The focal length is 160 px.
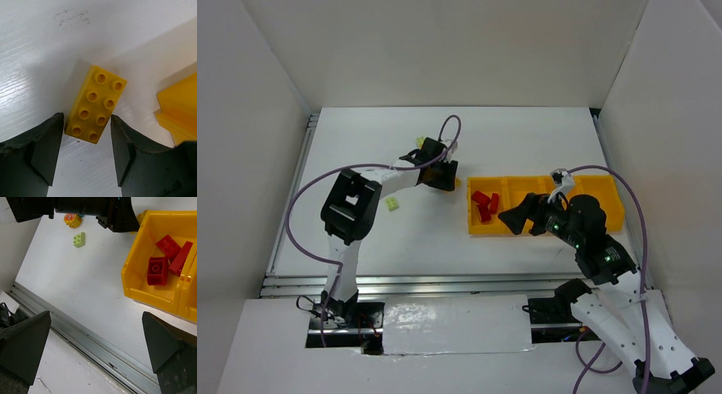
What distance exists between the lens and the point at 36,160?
0.08 m

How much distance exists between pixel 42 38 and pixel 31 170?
0.10 meters

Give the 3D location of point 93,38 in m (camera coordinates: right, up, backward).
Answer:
(-0.004, 0.053, -0.140)

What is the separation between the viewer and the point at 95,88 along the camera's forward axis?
0.435 ft

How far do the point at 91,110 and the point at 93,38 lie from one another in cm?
6.3

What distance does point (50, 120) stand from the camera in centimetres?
12.2

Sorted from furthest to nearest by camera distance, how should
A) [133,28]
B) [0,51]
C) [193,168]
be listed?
[133,28], [0,51], [193,168]

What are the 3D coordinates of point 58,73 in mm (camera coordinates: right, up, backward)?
(-35, 22, -141)

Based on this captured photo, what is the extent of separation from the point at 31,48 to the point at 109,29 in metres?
0.07

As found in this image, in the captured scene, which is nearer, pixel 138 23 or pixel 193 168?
pixel 193 168

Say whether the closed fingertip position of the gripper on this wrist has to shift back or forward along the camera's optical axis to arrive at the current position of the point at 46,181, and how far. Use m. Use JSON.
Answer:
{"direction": "back", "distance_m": 0.051}

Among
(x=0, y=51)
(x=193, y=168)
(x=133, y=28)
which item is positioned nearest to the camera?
(x=193, y=168)

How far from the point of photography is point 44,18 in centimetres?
12.8

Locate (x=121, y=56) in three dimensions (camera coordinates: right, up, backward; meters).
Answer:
(0.021, 0.039, -0.150)

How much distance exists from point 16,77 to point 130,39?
0.11 meters

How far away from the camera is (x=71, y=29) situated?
134 millimetres

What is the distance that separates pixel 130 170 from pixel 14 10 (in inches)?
5.39

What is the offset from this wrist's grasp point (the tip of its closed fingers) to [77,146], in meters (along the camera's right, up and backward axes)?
(-0.009, -0.030, -0.013)

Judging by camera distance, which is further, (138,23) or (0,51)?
(138,23)

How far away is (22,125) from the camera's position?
5.67 inches

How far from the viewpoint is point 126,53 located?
0.15m

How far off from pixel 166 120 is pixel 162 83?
0.04 meters

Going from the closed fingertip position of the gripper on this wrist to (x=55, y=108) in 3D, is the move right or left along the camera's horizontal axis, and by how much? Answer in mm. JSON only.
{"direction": "left", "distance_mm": 28}

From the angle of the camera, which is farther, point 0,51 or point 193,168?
point 0,51

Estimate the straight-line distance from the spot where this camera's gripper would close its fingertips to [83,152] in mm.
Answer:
41

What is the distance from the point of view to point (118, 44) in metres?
0.15

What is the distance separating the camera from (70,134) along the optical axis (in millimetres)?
138
